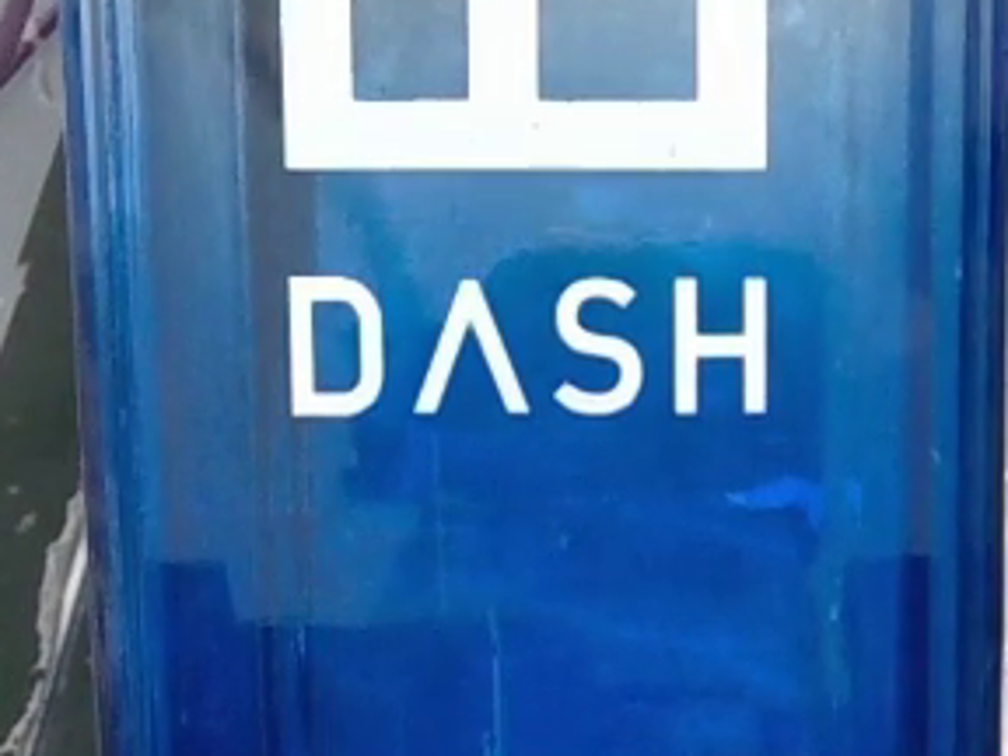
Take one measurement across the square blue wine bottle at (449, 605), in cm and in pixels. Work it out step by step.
Actual span ≈ 5.7 cm
Opposite edges: (106, 605), (999, 605)
Apparent span = 999 − 106 = 893 px
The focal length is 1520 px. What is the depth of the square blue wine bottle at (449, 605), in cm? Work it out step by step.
Distance = focal length × actual span ÷ apparent span = 1520 × 5.7 ÷ 893 = 9.7 cm
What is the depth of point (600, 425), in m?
0.093
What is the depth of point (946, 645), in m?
0.097
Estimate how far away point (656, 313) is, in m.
0.093
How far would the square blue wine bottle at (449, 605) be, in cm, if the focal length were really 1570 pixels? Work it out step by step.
Distance = focal length × actual span ÷ apparent span = 1570 × 5.7 ÷ 893 = 10.0 cm
